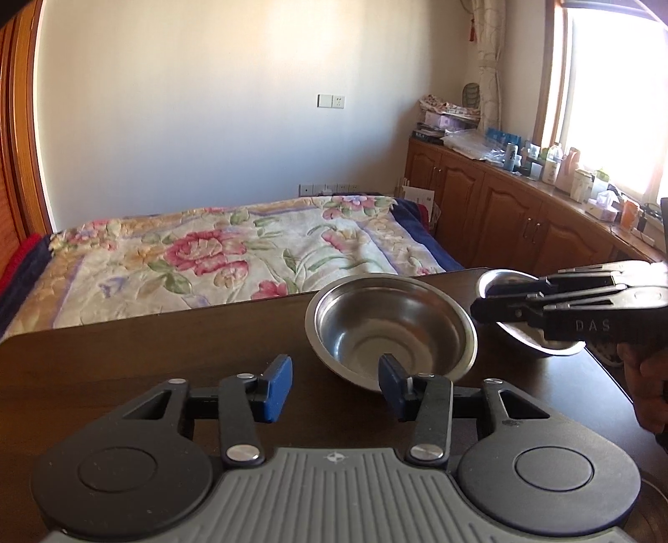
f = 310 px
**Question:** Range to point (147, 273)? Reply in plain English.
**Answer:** Looking through the camera, point (147, 273) is about 29.5 in away.

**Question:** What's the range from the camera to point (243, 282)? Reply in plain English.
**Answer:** Point (243, 282) appears at a camera distance of 30.3 in.

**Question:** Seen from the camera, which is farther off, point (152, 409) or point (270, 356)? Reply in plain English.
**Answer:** In this photo, of point (152, 409) and point (270, 356), the more distant one is point (270, 356).

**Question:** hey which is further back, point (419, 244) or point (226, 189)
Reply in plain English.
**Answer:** For point (419, 244) versus point (226, 189), the deeper object is point (226, 189).

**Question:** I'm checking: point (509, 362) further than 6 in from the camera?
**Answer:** Yes

